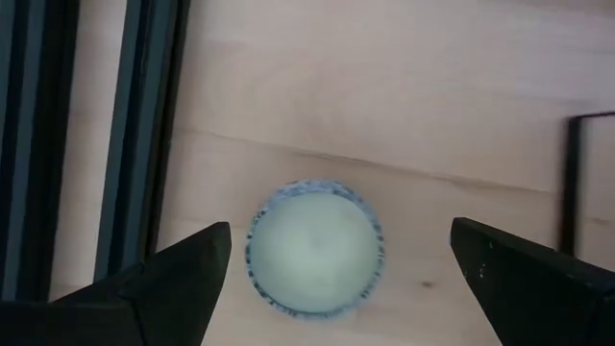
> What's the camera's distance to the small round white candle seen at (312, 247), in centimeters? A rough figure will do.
The small round white candle seen at (312, 247) sits about 14 cm away.
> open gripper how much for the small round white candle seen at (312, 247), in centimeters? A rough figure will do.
6 cm or so.
